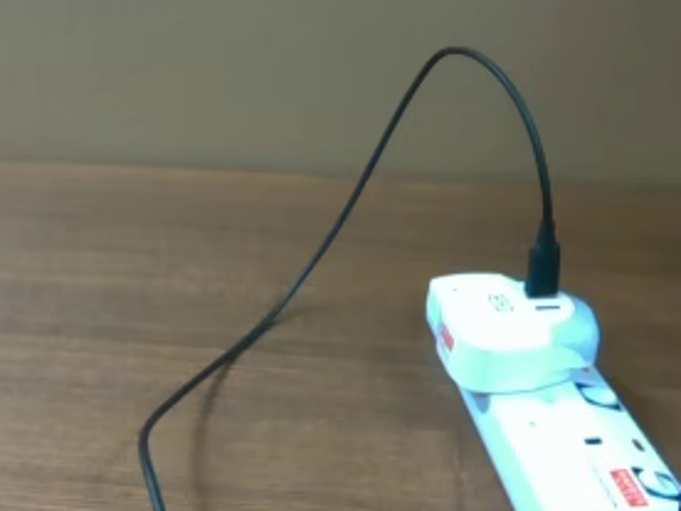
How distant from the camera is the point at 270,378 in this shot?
41.7 centimetres

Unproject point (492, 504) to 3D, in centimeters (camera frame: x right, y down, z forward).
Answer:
(6.3, 10.5, 35.2)

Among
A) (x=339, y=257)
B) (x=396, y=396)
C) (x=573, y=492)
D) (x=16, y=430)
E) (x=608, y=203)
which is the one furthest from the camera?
(x=608, y=203)

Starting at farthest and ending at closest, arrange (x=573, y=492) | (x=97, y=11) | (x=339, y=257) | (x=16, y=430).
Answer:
1. (x=97, y=11)
2. (x=339, y=257)
3. (x=16, y=430)
4. (x=573, y=492)

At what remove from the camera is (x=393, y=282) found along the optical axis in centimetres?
50.5

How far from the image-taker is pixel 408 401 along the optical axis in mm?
408

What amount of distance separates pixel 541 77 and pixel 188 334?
0.345 m

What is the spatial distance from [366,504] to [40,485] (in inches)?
5.48

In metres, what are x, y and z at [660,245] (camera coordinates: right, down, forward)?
(0.220, -0.008, 0.568)

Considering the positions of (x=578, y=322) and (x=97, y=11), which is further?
(x=97, y=11)

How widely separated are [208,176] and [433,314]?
265 millimetres

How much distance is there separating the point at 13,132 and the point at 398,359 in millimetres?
390

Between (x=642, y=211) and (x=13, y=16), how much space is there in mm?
502

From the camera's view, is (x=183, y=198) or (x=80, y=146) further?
(x=80, y=146)

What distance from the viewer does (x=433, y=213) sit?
1.943 feet

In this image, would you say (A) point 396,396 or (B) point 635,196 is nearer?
(A) point 396,396

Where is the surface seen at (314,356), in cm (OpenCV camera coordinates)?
(-1.5, 5.3, 43.6)

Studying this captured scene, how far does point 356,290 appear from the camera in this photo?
1.630 ft

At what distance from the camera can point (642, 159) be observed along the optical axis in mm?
651

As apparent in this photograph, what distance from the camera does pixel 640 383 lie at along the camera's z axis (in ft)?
1.418

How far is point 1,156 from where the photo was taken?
64.7cm

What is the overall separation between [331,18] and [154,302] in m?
0.261

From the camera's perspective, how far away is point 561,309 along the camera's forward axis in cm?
37.7
